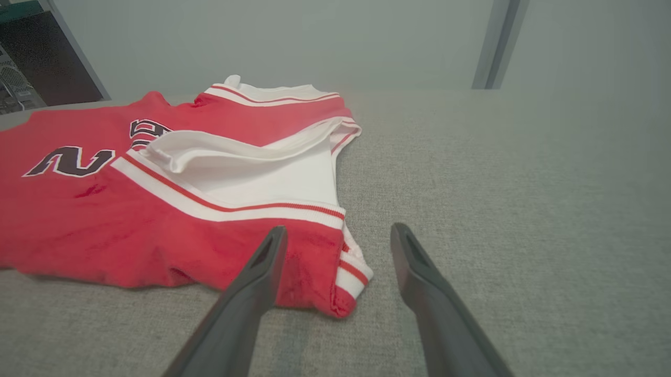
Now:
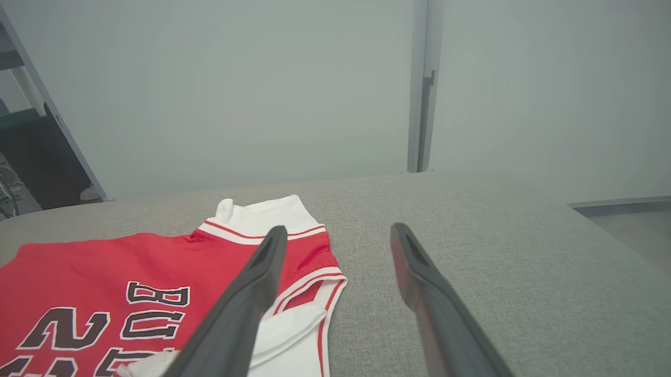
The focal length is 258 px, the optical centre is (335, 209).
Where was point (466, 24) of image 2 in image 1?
out of view
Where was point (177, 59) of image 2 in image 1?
out of view
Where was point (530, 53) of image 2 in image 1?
out of view
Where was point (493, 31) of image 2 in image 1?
out of view
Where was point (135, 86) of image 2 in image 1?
out of view
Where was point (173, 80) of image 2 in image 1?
out of view
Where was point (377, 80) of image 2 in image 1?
out of view
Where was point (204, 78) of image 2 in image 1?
out of view
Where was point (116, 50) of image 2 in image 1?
out of view
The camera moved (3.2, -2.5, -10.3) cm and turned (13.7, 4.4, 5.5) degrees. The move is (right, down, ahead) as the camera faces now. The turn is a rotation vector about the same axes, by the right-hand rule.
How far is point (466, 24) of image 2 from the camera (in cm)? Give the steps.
In image 1: out of view, so can't triangulate
Estimated depth ≈ 58.7 cm
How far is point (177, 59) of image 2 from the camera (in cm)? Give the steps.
In image 1: out of view, so can't triangulate
Estimated depth ≈ 60.9 cm
